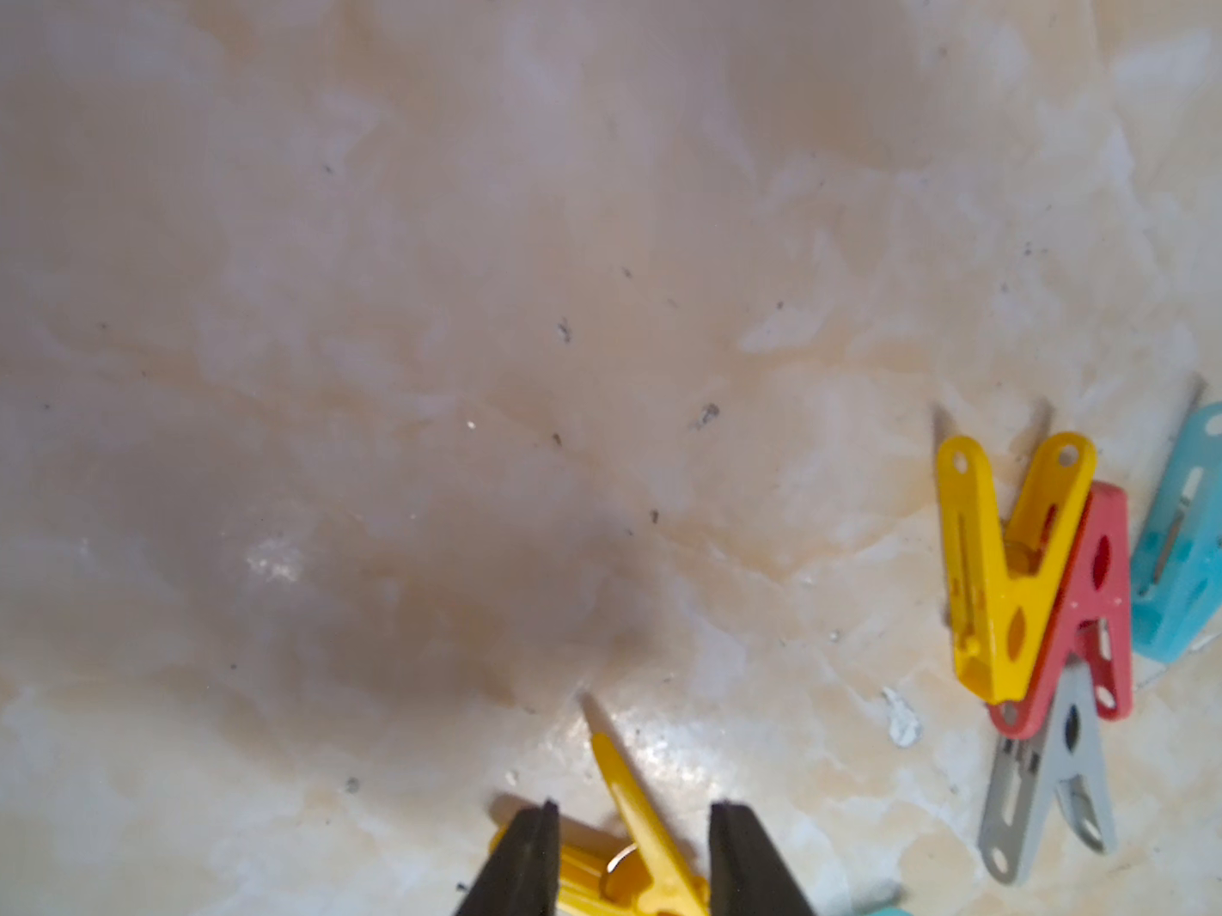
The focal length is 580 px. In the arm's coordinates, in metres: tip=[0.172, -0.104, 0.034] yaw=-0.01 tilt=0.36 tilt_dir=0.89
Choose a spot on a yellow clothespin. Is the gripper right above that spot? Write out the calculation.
Yellow clothespin: pixel (640, 881)
Where the gripper would land: (599, 744)
Error right in the picture ≈ 0.007 m
Error up in the picture ≈ -0.028 m
Picture right, in the arm's axes = (cos(yaw), sin(yaw)) = (cos(-0.01), sin(-0.01)) = (1.000, -0.010)
Picture up, in the arm's axes = (-sin(yaw), cos(yaw)) = (0.010, 1.000)
Move = error right × picture right + error up × picture up = 0.007 × (1.000, -0.010) + (-0.028) × (0.010, 1.000) = (0.007, -0.028) m
Target = tip + move = (0.172, -0.104) + (0.007, -0.028) = (0.179, -0.132) m
Distance to move = √(0.007² + (-0.028)²) = 0.029 m
Lined up (within 0.02 m)? 0.029 ≥ 0.02, so no
